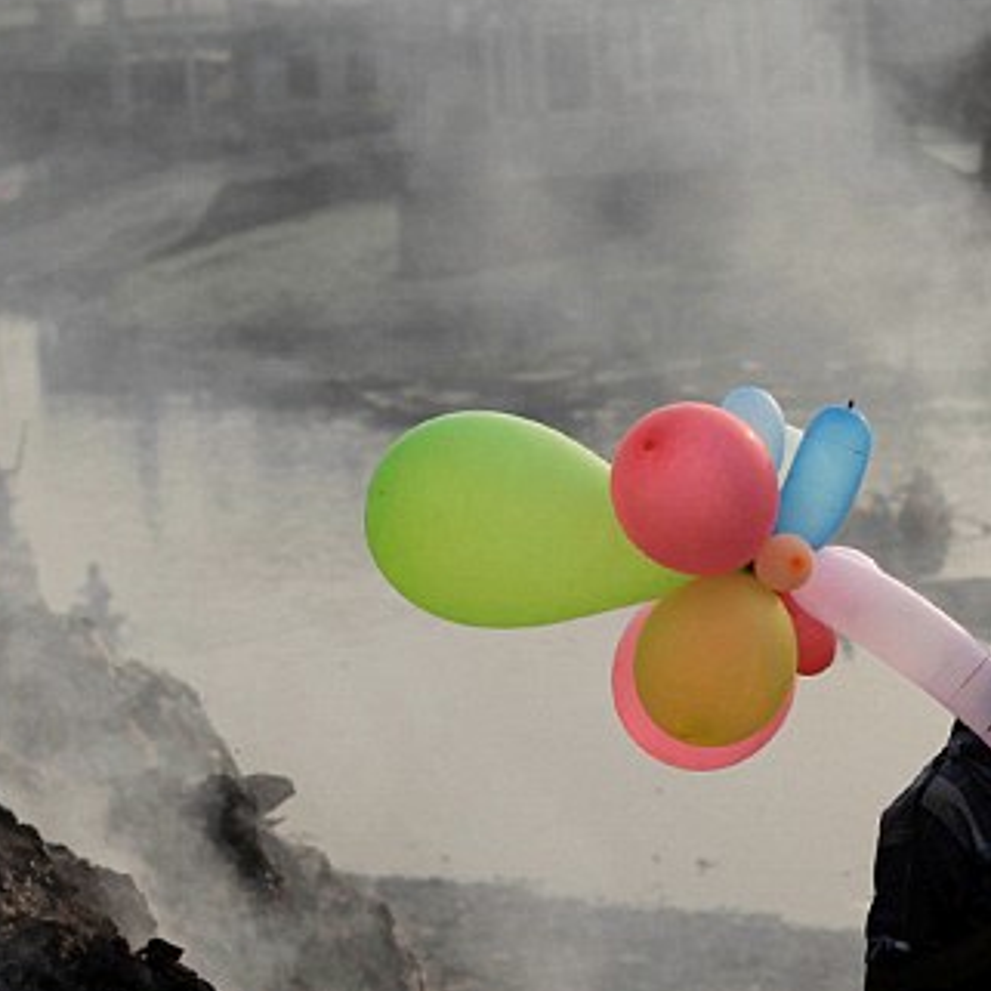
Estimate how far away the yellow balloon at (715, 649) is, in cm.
345.7
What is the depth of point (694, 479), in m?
3.320
